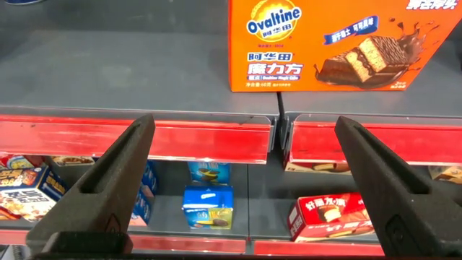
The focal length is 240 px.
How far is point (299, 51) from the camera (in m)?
0.196
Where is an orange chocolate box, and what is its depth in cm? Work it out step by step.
Position in the image: (340, 43)
Endpoints: (229, 45), (439, 45)
Size in pixels = 439 - 229 = 210 px
True size ≈ 17.3 cm
Depth = focal length * true size / size in pixels = 240 * 17.3 / 210 = 19.8 cm
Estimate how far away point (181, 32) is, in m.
0.296
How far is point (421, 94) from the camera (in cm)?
22.7
